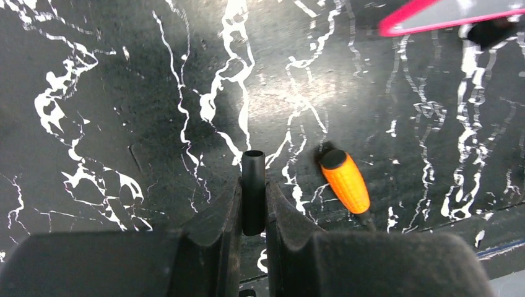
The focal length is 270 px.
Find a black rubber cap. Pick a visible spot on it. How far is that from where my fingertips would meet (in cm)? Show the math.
Where the fingertips would meet: pixel (253, 183), depth ≈ 14.9 cm
Black rubber cap: pixel (334, 159), depth ≈ 21.5 cm
Forward = object depth - fingertip depth = 21.5 - 14.9 = 6.6 cm
Right of the fingertips ≈ 6.4 cm
Down from the fingertips ≈ -1.1 cm
Straight-line distance = √(forward² + right² + down²) = √(6.6² + 6.4² + (-1.1)²) = 9.3 cm
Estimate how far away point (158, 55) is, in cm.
17.7
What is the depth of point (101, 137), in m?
0.19
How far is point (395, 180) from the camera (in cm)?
25.8
